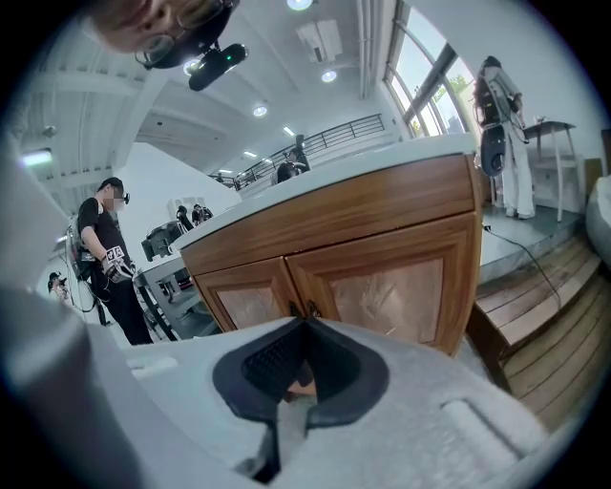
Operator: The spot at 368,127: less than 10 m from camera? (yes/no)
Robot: yes
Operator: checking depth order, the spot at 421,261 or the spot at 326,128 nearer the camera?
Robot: Should be the spot at 421,261.
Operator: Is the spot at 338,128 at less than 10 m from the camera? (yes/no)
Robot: yes
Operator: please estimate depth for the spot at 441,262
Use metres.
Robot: The camera is 0.16 m from the spot at 441,262.
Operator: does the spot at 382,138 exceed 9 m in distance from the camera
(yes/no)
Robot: no
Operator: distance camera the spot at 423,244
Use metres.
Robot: Maybe 0.15 m.
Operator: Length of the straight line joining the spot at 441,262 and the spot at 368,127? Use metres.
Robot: Around 6.90 m.
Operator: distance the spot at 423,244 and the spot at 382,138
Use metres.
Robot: Best guess: 6.68 m.
